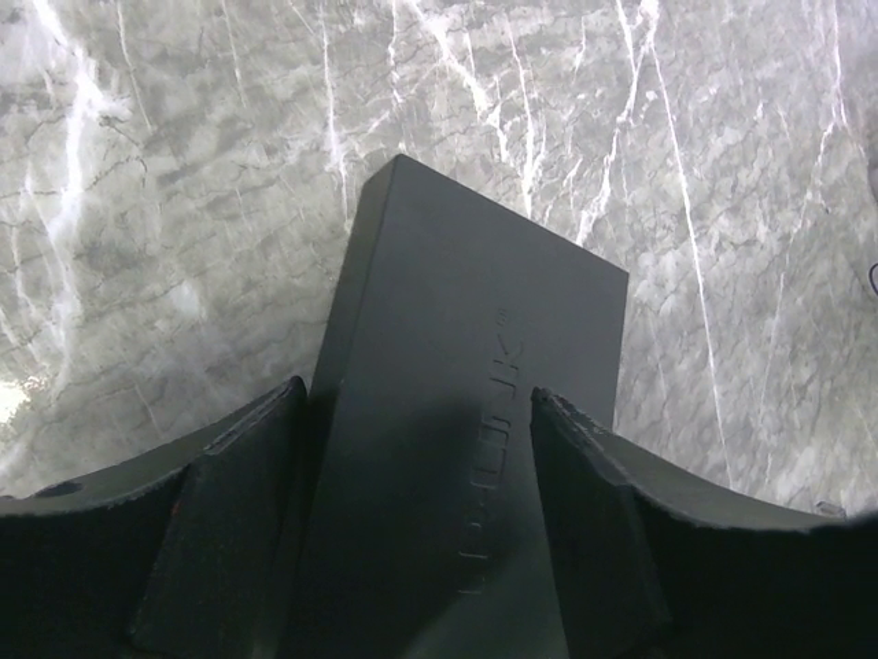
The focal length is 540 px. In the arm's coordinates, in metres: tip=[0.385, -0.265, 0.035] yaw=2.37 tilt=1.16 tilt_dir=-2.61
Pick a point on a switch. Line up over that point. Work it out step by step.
Switch: pixel (467, 343)
Going straight down, the gripper lands at: (415, 396)
Offset right in the image ≈ 0.012 m
Offset up in the image ≈ 0.015 m
Image right, in the arm's axes = (cos(yaw), sin(yaw)) = (cos(2.37), sin(2.37)) = (-0.717, 0.697)
Image up, in the arm's axes = (-sin(yaw), cos(yaw)) = (-0.697, -0.717)
Move = offset right × image right + offset up × image up = 0.012 × (-0.717, 0.697) + 0.015 × (-0.697, -0.717) = (-0.019, -0.002) m
Goal = tip + move = (0.385, -0.265) + (-0.019, -0.002) = (0.366, -0.267) m
Distance to move = √((-0.019)² + (-0.002)²) = 0.019 m
Already lined up (within 0.02 m)? 0.019 < 0.02, so yes
